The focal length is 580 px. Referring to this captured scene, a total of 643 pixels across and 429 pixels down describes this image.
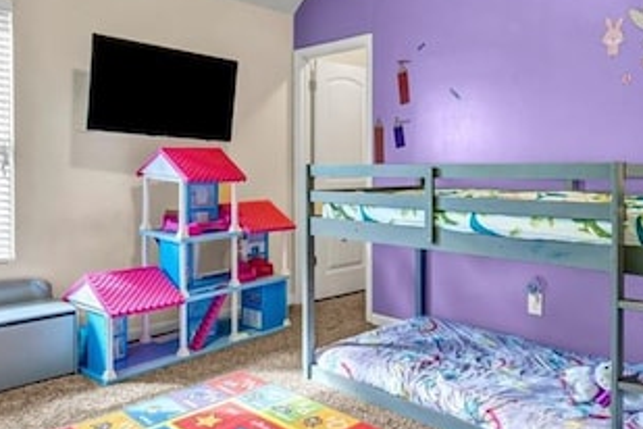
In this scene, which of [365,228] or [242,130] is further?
[242,130]

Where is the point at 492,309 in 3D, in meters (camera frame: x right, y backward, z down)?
(0.99, -3.43, 0.54)

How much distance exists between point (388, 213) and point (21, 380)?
1947 mm

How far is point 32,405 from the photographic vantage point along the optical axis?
2700 mm

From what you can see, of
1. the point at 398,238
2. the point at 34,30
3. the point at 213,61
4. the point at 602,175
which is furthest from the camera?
the point at 213,61

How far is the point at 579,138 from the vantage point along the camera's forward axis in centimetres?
299

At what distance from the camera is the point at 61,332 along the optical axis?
301 centimetres

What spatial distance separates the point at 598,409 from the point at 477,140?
1652 millimetres

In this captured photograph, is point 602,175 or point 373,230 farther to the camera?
point 373,230

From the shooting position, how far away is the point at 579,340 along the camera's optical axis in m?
3.07

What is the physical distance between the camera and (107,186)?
353 cm

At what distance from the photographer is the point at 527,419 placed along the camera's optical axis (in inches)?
87.6

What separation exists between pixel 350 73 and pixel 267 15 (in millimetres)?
908

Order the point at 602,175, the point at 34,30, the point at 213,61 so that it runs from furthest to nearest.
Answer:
1. the point at 213,61
2. the point at 34,30
3. the point at 602,175

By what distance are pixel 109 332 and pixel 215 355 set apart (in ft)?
2.22

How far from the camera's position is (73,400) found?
2.75m

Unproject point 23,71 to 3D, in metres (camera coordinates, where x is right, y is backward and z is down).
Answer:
(-1.63, -3.15, -0.79)

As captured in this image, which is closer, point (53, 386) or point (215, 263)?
point (53, 386)

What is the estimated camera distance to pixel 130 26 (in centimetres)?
354

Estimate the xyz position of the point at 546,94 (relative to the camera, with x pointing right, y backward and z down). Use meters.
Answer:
(1.21, -3.10, -0.65)

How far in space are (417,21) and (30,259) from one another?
2686 mm

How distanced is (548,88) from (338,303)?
2409 mm

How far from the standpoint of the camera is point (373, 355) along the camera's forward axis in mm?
2838
